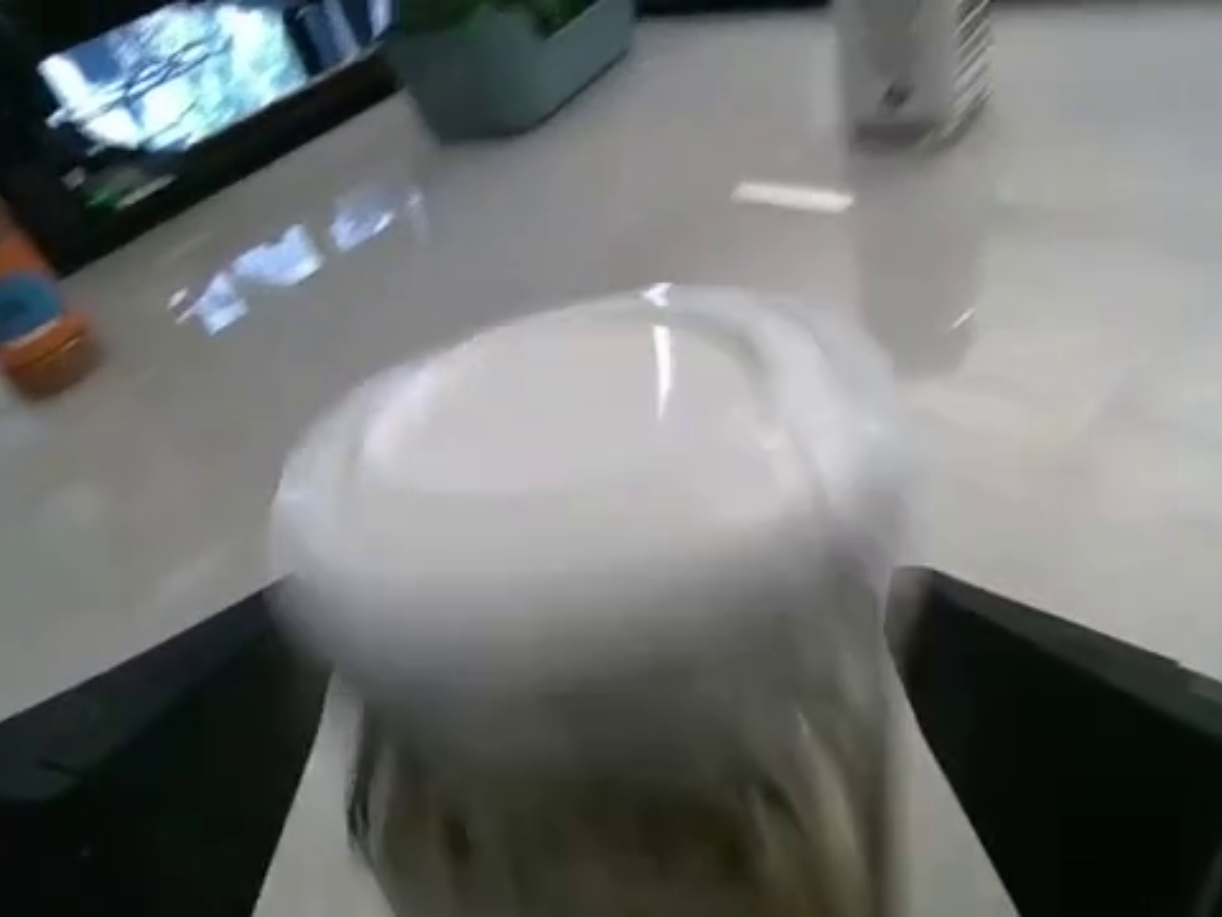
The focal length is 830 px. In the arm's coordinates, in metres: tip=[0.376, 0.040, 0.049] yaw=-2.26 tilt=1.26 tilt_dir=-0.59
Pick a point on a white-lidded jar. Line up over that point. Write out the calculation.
White-lidded jar: at (604, 788)
Spot straight below the gripper: (713, 823)
Offset right in the image: about -0.007 m
Offset up in the image: about -0.020 m (as if seen from straight overhead; perspective puts the point's pixel above the landing spot)
Image right, in the arm's axes = (cos(yaw), sin(yaw)) = (cos(-2.26), sin(-2.26)) = (-0.636, -0.772)
Image up, in the arm's axes = (-sin(yaw), cos(yaw)) = (0.772, -0.636)
Move = offset right * image right + offset up * image up = -0.007 * (-0.636, -0.772) + (-0.020) * (0.772, -0.636) = (-0.011, 0.018) m
Goal = tip + move = (0.376, 0.040) + (-0.011, 0.018) = (0.365, 0.058) m
Distance to move = sqrt((-0.011)^2 + 0.018^2) = 0.021 m
Already lined up (within 0.02 m)? 0.021 >= 0.02, so no
